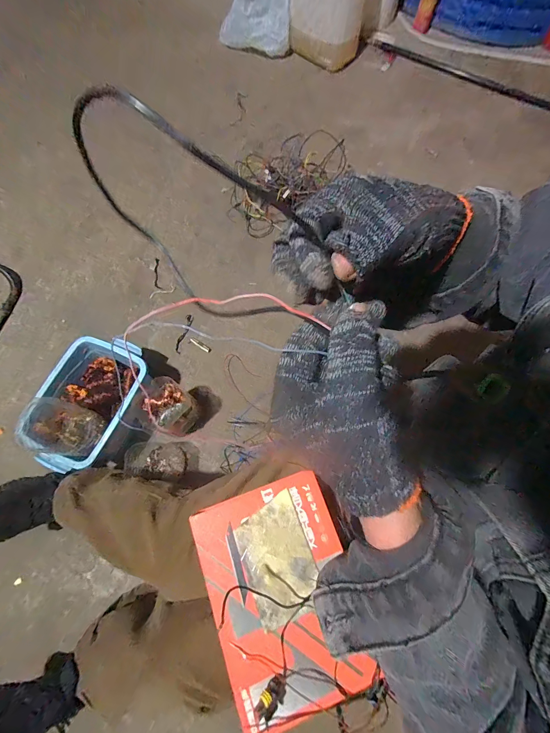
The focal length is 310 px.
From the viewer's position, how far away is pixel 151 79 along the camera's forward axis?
109.0 centimetres

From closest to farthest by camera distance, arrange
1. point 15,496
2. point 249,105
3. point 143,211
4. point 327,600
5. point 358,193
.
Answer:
point 358,193
point 327,600
point 15,496
point 143,211
point 249,105

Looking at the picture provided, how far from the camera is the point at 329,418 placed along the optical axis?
0.182 m

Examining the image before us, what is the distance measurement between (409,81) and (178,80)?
818 millimetres

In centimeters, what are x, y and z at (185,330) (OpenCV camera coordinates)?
(-25.2, -10.1, 87.9)

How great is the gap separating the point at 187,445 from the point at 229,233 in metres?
0.664

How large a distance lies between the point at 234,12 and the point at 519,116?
105.4cm

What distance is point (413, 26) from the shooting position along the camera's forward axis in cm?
118.9

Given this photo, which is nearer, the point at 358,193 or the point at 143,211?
the point at 358,193

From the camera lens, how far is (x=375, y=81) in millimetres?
1143

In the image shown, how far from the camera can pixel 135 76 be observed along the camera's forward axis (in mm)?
1082

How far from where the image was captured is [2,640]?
623 mm

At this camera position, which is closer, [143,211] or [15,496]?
[15,496]

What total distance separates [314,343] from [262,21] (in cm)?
148.4

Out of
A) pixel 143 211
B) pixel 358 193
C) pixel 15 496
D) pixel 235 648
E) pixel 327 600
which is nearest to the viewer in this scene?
pixel 358 193

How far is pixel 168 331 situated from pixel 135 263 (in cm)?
25.9

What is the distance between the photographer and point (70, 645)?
642mm

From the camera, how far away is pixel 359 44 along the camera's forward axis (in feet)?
3.673

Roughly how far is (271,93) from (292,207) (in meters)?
0.520

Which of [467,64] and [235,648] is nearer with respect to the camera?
[235,648]

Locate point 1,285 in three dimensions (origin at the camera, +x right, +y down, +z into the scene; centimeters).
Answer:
(-80.2, -23.8, 91.8)

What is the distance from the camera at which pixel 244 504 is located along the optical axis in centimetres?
35.6

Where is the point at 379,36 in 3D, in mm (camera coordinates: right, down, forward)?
(378, -1197, 1132)
